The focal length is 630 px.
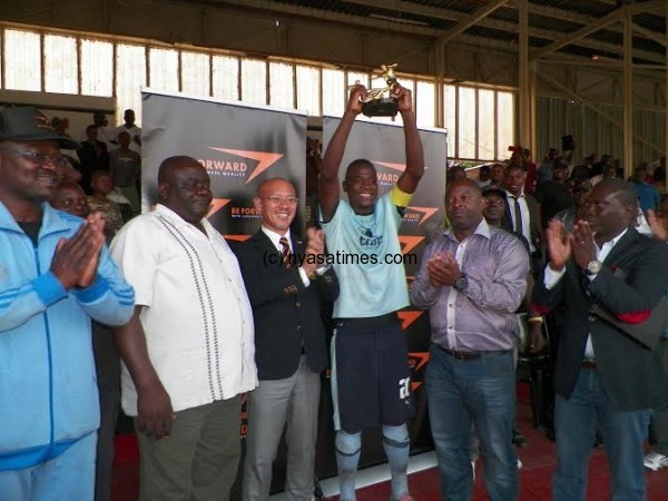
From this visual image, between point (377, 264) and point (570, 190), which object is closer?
point (377, 264)

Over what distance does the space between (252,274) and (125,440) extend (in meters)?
2.56

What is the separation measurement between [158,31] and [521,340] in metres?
11.9

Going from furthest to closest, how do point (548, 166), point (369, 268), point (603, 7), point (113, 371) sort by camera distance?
1. point (603, 7)
2. point (548, 166)
3. point (369, 268)
4. point (113, 371)

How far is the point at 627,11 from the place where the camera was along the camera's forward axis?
1470 cm

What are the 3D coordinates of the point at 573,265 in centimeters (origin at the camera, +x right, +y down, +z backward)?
(110, 7, -289)

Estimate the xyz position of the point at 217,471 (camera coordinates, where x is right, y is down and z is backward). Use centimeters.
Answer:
(-48, 92, -263)

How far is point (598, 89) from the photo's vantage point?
67.7 ft

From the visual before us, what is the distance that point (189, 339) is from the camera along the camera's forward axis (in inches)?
94.1

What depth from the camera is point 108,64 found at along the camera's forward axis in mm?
13672

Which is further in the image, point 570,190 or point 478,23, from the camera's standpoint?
point 478,23

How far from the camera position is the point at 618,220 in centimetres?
276

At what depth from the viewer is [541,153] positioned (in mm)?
19688

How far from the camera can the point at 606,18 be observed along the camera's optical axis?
1566 cm

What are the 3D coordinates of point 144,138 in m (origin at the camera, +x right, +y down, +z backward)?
(-0.95, -0.56, -3.16)

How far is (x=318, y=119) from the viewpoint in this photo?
10.9 m

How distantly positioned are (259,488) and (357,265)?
3.94 ft

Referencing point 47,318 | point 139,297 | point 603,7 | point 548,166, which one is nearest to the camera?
point 47,318

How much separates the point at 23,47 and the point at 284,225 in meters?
12.1

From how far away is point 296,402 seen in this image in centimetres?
313

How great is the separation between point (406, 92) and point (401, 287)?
3.38 feet

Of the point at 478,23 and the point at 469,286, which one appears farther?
the point at 478,23

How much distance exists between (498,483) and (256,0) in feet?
44.3
